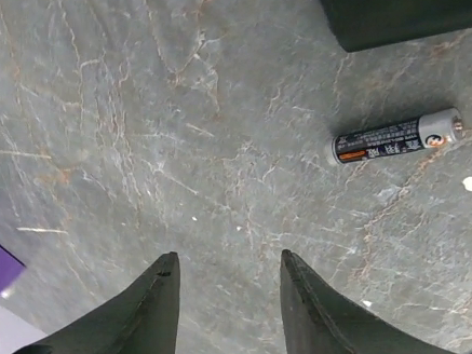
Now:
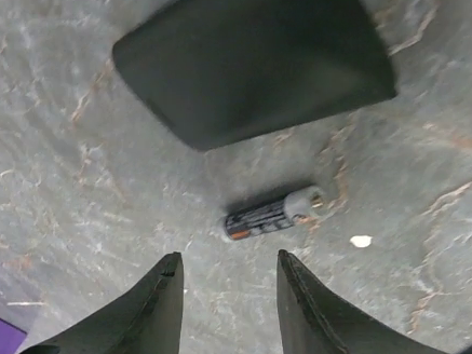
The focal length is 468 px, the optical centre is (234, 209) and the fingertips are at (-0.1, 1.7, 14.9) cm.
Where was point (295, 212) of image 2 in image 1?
[430, 133]
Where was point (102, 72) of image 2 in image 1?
out of view
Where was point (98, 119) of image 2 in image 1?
[234, 3]
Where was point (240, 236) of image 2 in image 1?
[349, 158]
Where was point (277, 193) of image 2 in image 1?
[407, 114]
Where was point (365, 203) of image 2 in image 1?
out of view
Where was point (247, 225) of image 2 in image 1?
[367, 144]
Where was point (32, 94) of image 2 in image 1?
out of view
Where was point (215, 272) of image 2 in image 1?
[285, 208]
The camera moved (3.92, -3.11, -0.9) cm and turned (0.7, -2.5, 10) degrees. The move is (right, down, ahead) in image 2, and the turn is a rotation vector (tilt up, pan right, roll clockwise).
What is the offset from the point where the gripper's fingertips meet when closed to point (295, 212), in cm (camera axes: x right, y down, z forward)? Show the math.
Same point in image 1: (430, 133)
Lens distortion: small
Corrected for the turn = (430, 133) rotated by (-0.7, 2.5, -10) degrees = (438, 102)
Disparity in x = 438 − 295 = 143 px
Pixels from centre = 438 − 234 = 204 px
Depth = (focal length × move right − pixels from centre × move ahead) ÷ disparity = (468 × 3.92 − 204 × (-0.9)) ÷ 143 = (1834.56 − (-183.6)) ÷ 143 = 2018.16 ÷ 143 = 14.1 cm
Right of the camera = (x − centre x) × depth ÷ focal length = (295 − 234) × 14.1 ÷ 468 = 1.8 cm
Down from the camera = (y − centre y) × depth ÷ focal length = (212 − 209) × 14.1 ÷ 468 = 0.1 cm
Offset = (right, down, depth) − fingertips = (1.8, 0.1, 14.1) − (-0.1, 1.7, 14.9) = (1.9, -1.6, -0.8) cm
If I closed now, would that point be between the fingertips? maybe
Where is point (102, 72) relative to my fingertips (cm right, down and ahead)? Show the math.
Same point in image 1: out of view, so can't triangulate
Estimated depth ≈ 13.3 cm
Right of the camera = (x − centre x) × depth ÷ focal length = (102 − 234) × 13.3 ÷ 468 = -3.8 cm
Down from the camera = (y − centre y) × depth ÷ focal length = (72 − 209) × 13.3 ÷ 468 = -3.9 cm
Offset = (right, down, depth) − fingertips = (-3.8, -3.9, 13.3) − (-0.1, 1.7, 14.9) = (-3.7, -5.6, -1.6) cm
If I closed now, would that point be between the fingertips? no
